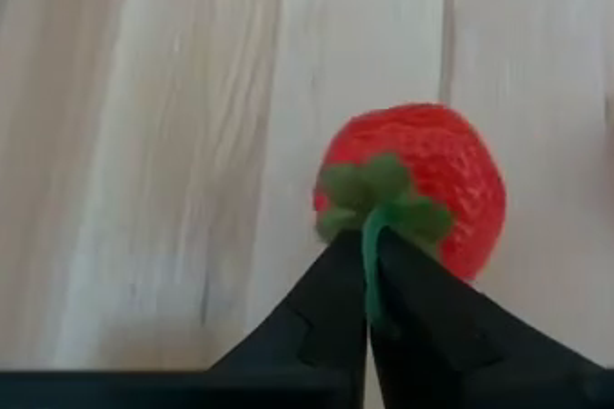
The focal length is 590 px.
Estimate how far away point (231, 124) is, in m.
0.153
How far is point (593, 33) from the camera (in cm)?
15.8
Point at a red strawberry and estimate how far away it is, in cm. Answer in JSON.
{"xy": [420, 133], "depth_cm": 11.6}
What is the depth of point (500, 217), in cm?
11.7
